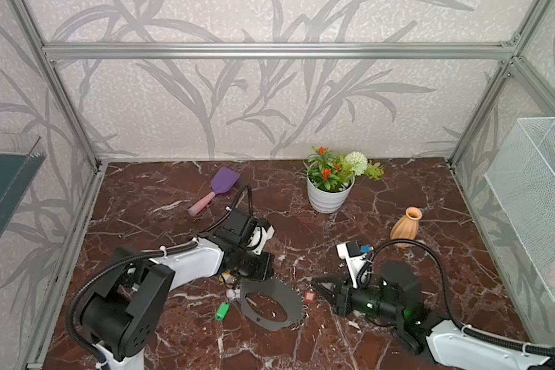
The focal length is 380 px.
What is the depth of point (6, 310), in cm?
85.5
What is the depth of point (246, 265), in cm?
82.3
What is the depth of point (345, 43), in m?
0.97
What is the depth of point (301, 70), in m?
1.03
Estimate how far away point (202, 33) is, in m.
0.95
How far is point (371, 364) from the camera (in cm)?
83.6
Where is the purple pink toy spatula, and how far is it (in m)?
(224, 179), 1.163 m
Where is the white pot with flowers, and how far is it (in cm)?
(331, 179), 99.4 cm
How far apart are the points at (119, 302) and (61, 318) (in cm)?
50.1
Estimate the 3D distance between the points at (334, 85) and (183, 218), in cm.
57.0
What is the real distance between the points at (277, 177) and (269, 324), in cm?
46.9
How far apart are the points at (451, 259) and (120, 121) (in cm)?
102.6
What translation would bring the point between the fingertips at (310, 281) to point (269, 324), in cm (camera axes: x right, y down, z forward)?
-8.8, 11.6, 6.6
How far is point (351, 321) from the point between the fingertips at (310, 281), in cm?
16.5
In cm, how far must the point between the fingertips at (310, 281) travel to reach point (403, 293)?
21.7
